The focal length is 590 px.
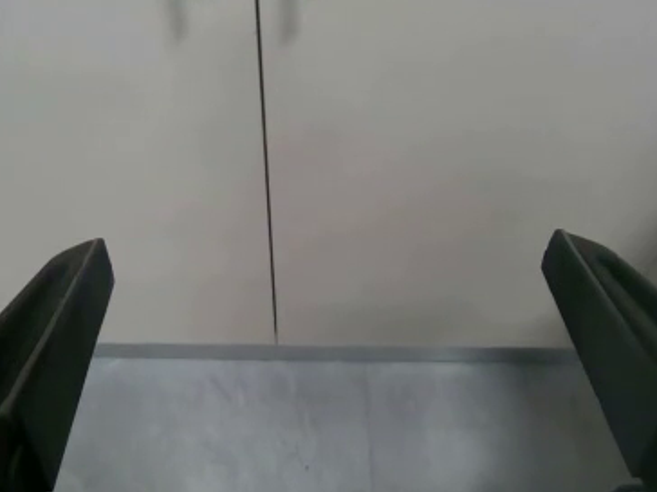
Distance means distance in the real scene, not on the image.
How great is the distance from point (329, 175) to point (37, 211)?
10.58 inches

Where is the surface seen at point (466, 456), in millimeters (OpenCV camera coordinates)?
(166, 255, 708)

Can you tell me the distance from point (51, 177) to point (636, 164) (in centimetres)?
49.5

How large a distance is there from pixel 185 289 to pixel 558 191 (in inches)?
14.47

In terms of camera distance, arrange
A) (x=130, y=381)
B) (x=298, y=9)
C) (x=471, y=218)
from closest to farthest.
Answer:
(x=298, y=9)
(x=471, y=218)
(x=130, y=381)

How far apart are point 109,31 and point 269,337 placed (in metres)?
0.377

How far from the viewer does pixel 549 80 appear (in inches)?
17.71

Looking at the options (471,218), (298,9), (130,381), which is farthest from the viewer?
(130,381)

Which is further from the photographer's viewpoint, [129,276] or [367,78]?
[129,276]

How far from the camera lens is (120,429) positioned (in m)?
0.700

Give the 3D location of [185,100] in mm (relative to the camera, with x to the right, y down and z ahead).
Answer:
(-110, -111, 447)

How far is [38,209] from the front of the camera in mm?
520

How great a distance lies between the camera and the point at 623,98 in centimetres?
46.5

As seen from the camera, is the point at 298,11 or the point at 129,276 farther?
the point at 129,276

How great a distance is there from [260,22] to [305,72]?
0.160 ft

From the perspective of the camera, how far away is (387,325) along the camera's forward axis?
65.6 centimetres

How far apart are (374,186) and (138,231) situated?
0.732 feet

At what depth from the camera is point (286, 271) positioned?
1.923ft

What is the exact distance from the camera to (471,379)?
784 mm

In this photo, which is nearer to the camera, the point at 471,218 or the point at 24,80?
the point at 24,80

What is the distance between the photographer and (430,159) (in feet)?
1.630

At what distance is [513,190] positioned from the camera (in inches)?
20.68

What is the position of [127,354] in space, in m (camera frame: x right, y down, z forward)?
(-0.272, 0.146, 0.768)
